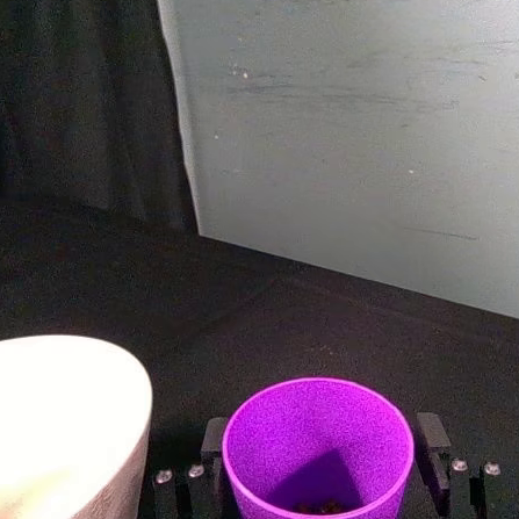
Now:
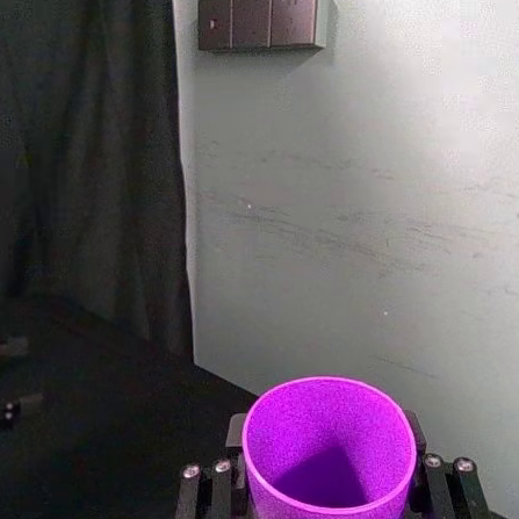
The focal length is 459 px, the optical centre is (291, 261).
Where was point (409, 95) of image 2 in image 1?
out of view
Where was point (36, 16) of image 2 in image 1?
out of view
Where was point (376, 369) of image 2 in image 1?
[405, 241]
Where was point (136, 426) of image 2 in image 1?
[124, 284]
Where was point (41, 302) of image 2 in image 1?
[22, 198]
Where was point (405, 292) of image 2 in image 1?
[433, 140]
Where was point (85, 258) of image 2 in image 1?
[69, 153]
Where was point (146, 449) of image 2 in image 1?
[136, 303]
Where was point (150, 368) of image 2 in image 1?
[142, 238]
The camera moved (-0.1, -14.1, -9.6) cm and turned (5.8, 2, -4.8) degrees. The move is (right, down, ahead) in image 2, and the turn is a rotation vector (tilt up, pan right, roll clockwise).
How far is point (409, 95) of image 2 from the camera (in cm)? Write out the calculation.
Same point in image 1: out of view, so can't triangulate
Depth ≈ 70.2 cm
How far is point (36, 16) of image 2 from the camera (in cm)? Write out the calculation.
Same point in image 1: out of view, so can't triangulate
Depth ≈ 78.0 cm
